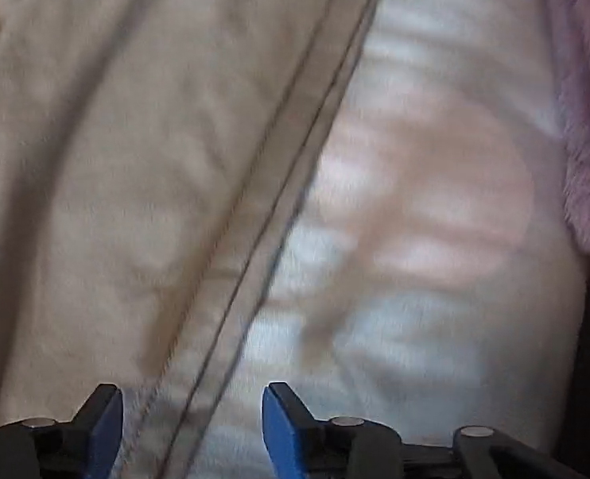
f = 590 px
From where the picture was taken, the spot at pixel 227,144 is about 7.4 inches away.
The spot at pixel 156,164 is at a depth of 7.4 inches.
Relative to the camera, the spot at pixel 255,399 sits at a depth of 6.8 inches.
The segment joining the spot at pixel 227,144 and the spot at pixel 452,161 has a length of 2.9 inches.
